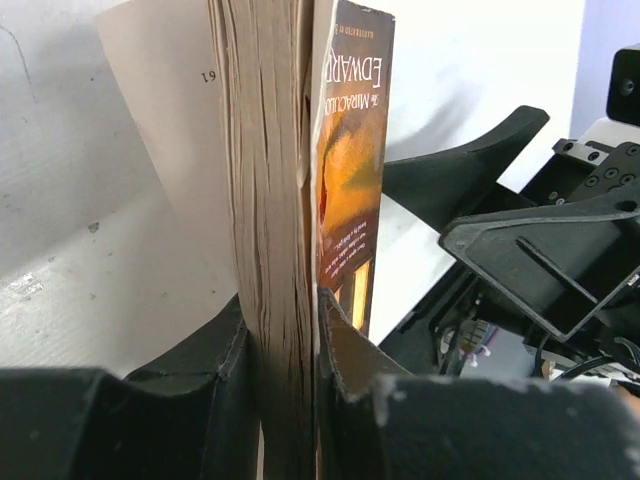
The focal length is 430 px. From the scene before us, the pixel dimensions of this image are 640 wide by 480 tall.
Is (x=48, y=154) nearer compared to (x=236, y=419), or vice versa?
(x=236, y=419)

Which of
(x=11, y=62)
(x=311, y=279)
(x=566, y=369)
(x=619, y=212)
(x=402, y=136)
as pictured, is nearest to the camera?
(x=311, y=279)

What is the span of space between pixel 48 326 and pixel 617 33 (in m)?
0.66

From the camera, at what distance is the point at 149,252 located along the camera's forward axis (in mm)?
201

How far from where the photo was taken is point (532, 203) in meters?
0.26

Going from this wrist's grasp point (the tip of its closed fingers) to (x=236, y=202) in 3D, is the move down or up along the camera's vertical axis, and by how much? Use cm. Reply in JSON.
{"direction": "up", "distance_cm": 2.7}

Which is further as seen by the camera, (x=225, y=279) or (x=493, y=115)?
(x=493, y=115)

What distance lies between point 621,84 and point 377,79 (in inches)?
6.92

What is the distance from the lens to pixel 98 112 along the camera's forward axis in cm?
16.8

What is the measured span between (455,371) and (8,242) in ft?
1.53

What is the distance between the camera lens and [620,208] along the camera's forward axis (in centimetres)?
19.6

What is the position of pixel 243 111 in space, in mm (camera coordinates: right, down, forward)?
(-16, -26, 88)

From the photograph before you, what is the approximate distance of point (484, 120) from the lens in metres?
0.40

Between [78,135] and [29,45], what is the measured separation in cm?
3.4

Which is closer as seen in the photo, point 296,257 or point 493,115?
point 296,257

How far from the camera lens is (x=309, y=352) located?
10.0 centimetres

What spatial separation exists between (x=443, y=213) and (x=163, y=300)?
0.588 ft

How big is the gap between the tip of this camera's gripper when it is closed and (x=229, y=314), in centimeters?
4.2

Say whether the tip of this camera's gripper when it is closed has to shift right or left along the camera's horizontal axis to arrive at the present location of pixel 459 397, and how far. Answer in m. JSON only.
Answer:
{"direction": "right", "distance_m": 0.021}

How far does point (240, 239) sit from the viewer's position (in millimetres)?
99

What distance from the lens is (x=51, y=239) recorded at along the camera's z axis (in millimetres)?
168

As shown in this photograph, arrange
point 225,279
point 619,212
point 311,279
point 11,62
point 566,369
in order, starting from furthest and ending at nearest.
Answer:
point 566,369, point 225,279, point 619,212, point 11,62, point 311,279

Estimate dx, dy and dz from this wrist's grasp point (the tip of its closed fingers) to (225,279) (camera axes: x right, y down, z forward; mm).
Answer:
(-42, 3, 89)

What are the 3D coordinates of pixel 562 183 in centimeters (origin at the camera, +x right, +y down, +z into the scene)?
(14.7, -3.4, 26.5)

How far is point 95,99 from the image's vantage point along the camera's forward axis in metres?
0.17

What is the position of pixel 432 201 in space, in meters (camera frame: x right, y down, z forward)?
(0.071, -0.024, 0.277)

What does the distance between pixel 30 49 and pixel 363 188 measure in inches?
5.18
